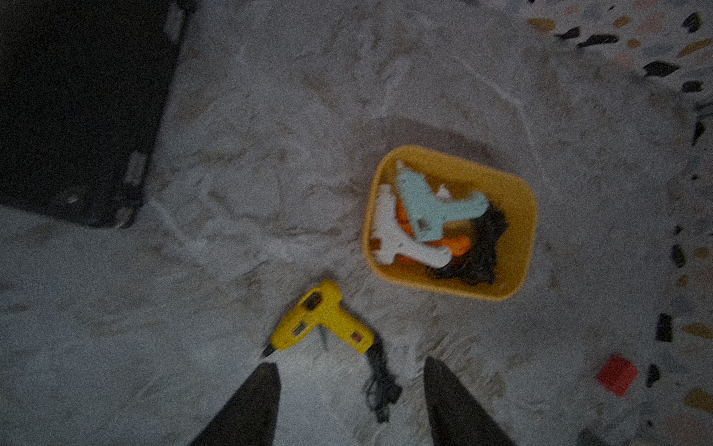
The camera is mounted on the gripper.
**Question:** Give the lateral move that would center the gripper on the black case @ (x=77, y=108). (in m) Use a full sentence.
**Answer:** Taken left-right from the claw, the black case @ (x=77, y=108) is located 0.270 m left.

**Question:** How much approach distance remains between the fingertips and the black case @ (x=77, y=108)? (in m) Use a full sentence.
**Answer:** Along the tool axis, the black case @ (x=77, y=108) sits beyond the tool tip by 0.208 m.

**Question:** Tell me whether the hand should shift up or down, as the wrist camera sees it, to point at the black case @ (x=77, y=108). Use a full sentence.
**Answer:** For the fingers to point right at the black case @ (x=77, y=108), the wrist-cam view says move up.

